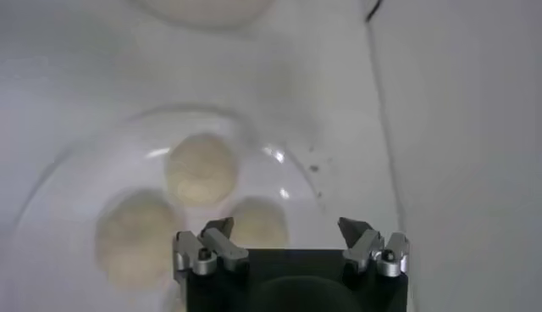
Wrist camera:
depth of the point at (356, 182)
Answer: The estimated depth of the point at (356, 182) from the camera is 0.394 meters.
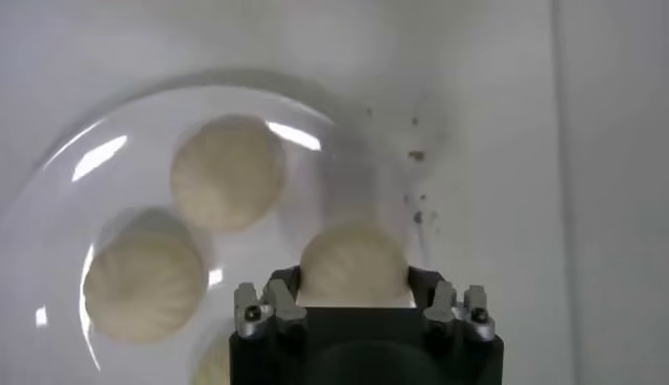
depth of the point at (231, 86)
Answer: The estimated depth of the point at (231, 86) from the camera is 0.298 meters.
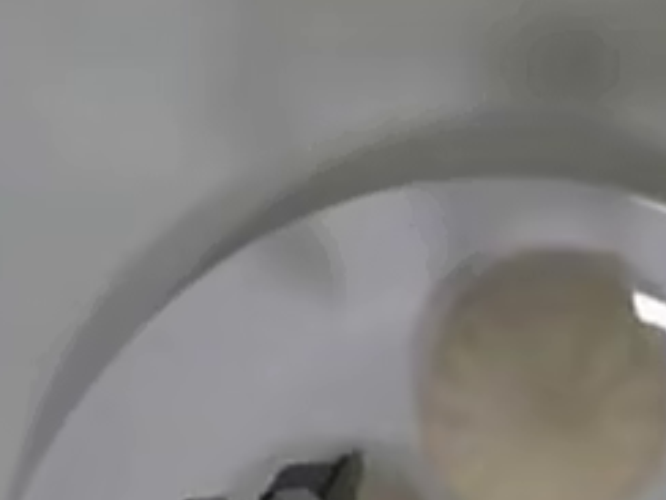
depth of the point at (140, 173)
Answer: The estimated depth of the point at (140, 173) from the camera is 0.303 meters.
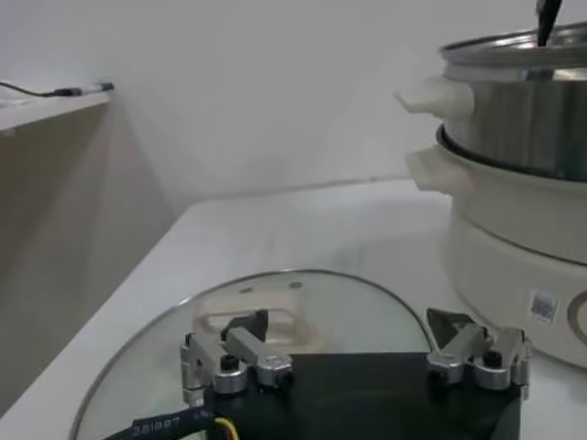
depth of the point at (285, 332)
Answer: The estimated depth of the point at (285, 332) from the camera is 0.304 meters.
